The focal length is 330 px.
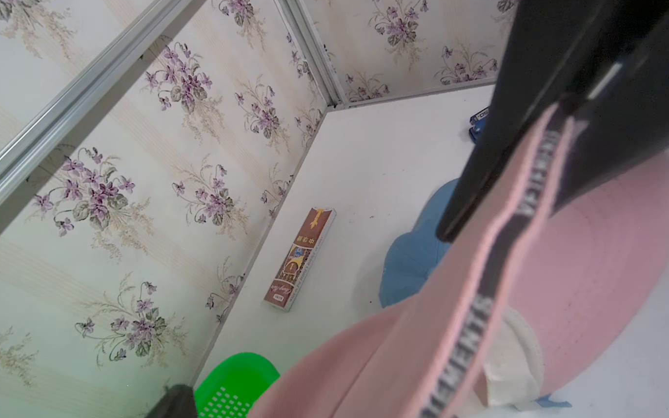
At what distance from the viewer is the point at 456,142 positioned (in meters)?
0.604

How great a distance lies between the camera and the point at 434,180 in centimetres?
57.2

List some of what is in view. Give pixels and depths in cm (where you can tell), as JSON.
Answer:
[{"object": "cap", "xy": [343, 404]}, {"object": "red-brown box", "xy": [302, 260], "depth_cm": 56.6}, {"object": "pink brim", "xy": [587, 277]}]

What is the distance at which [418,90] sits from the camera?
82.2 cm

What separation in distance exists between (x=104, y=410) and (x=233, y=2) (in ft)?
2.255

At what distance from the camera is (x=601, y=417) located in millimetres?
331

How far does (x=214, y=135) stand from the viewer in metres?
0.597

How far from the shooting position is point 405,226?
541 millimetres

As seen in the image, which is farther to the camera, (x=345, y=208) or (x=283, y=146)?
(x=283, y=146)

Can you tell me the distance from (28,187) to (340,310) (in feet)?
1.440

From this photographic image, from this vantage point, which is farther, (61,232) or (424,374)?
(61,232)

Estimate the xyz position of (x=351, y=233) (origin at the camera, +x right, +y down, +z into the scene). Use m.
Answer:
(0.025, 0.040, 0.576)

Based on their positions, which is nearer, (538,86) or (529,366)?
(538,86)

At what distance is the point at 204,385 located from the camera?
400 mm

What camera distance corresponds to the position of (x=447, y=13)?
26.78 inches

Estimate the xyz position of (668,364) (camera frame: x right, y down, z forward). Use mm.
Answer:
(306, 135, 338)

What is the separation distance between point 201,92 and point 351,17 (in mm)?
380

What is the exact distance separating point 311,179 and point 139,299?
388 mm
